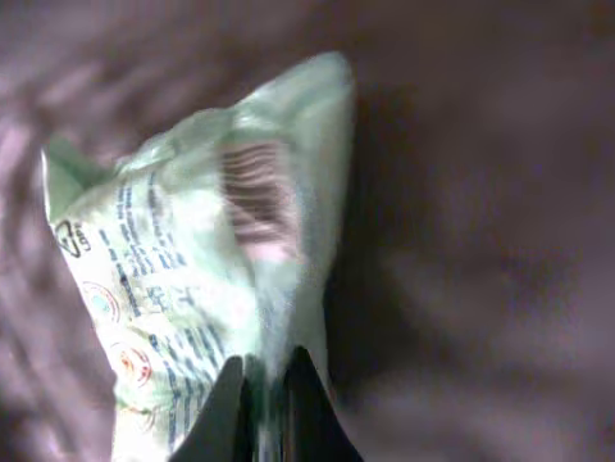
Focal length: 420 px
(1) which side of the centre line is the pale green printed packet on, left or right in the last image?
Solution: left
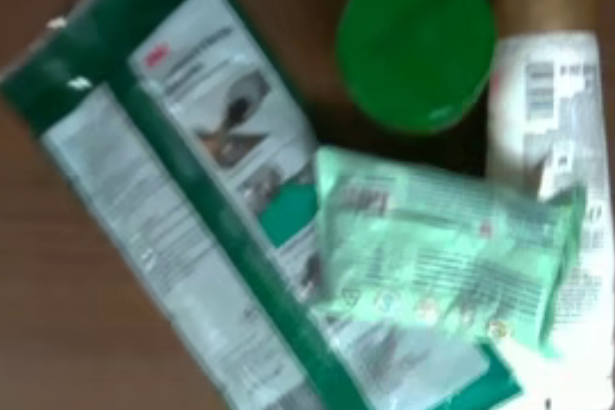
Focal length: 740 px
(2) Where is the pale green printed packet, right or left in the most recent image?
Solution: right
